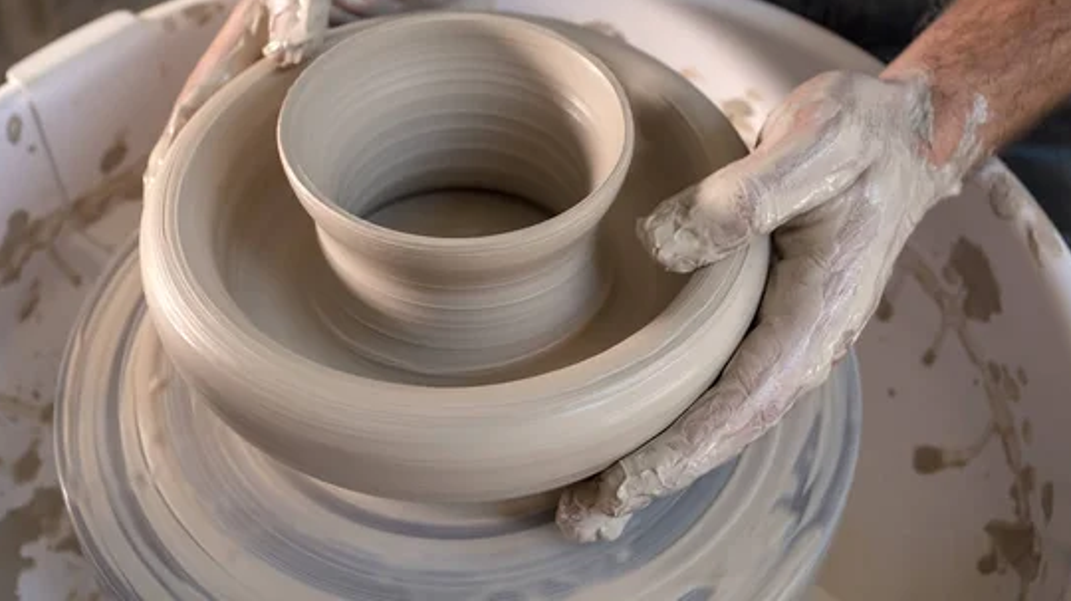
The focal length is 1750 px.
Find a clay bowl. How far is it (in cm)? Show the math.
Pixel: (401, 415)
Opposite edges: (151, 302), (752, 302)
Apparent size = 752 − 151 = 601 px
True size ≈ 22.2 cm
Distance from the camera = focal length × true size ÷ apparent size = 1750 × 22.2 ÷ 601 = 64.6 cm
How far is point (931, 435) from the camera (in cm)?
84.7
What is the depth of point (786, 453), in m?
0.727
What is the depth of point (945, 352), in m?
0.870
